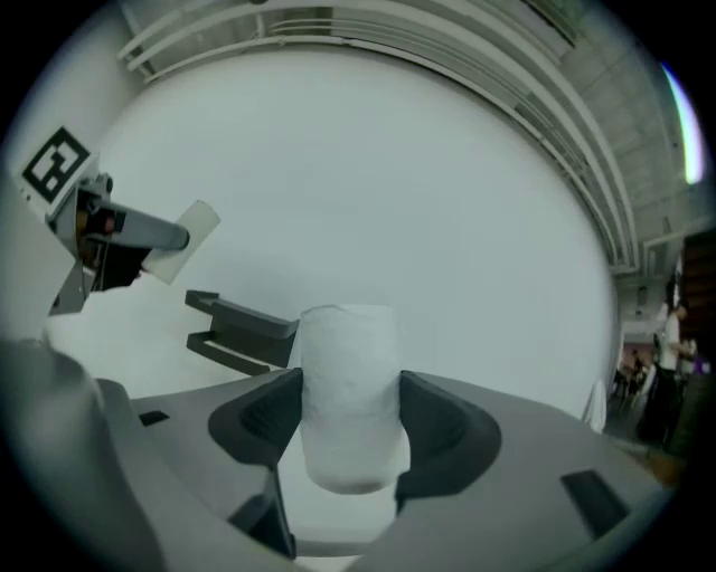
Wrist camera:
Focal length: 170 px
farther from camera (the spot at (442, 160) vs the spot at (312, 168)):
The spot at (442, 160)
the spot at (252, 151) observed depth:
31.6 centimeters
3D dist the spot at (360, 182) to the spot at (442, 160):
28.3 centimeters
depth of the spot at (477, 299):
35.5 centimeters
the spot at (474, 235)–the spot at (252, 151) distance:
61.0 centimeters
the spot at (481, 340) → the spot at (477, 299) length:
10.0 centimeters
